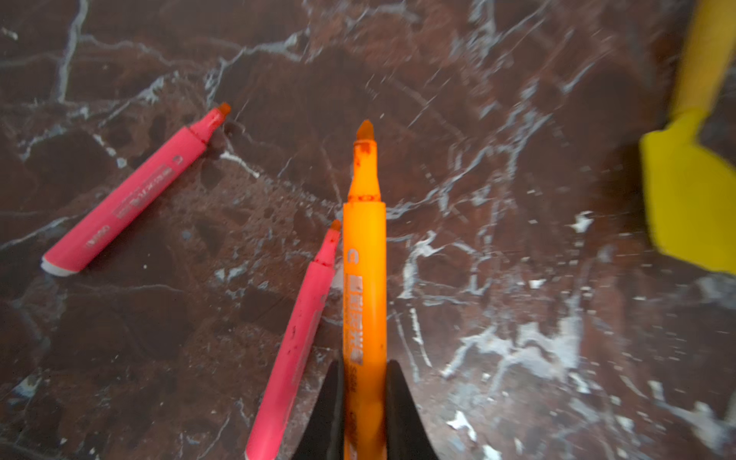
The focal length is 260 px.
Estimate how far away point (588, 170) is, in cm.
17.3
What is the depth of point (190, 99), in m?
0.165
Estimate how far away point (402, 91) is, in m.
0.174
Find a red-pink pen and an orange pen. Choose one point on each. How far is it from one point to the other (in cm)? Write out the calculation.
Red-pink pen: at (78, 248), depth ≈ 13.5 cm
Orange pen: at (364, 209), depth ≈ 8.3 cm
Difference in the image plane ≈ 15.2 cm
Depth difference = 13.5 − 8.3 = 5.2 cm
Total distance = √(difference in the image plane² + depth difference²) = √(15.2² + 5.2²) = 16.1 cm
